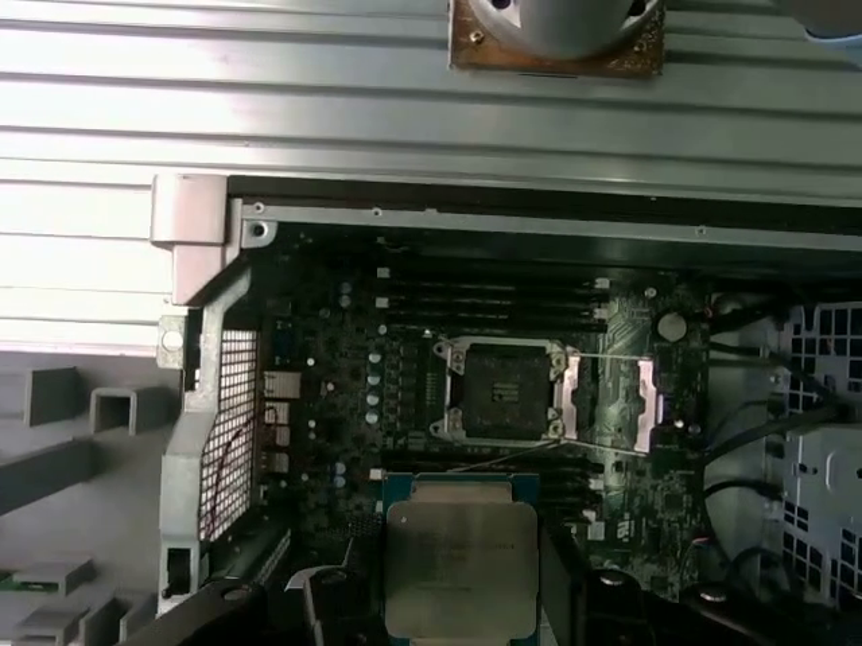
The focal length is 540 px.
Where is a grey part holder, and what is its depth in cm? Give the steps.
Position in the image: (136, 407)
Opposite edges: (130, 386), (130, 435)
Size in pixels = 435 − 386 = 49 px
Actual size ≈ 3.2 cm
Depth = focal length × actual size / size in pixels = 540 × 3.2 / 49 = 35.3 cm
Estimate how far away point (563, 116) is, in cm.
39.8
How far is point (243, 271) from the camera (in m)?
0.238
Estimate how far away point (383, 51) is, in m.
0.398
